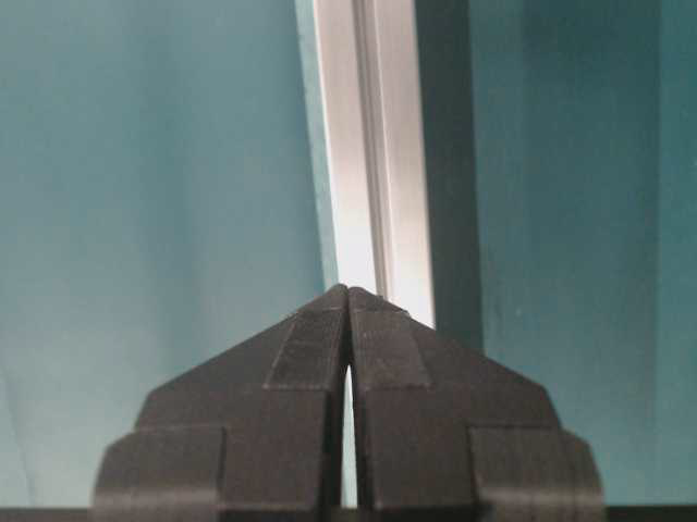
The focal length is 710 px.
**Question:** Give me the depth of the spot at [192, 84]. I need it in centimetres.
**Answer:** Around 26.6 cm

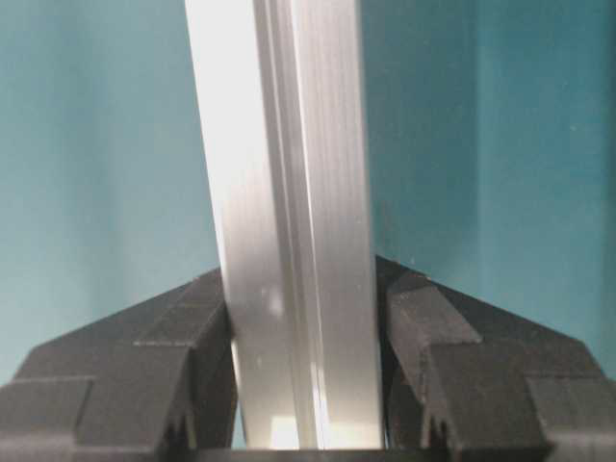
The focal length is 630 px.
**Question:** Give me the depth of the spot at [239, 125]. I need it in centimetres.
**Answer:** Around 10.9 cm

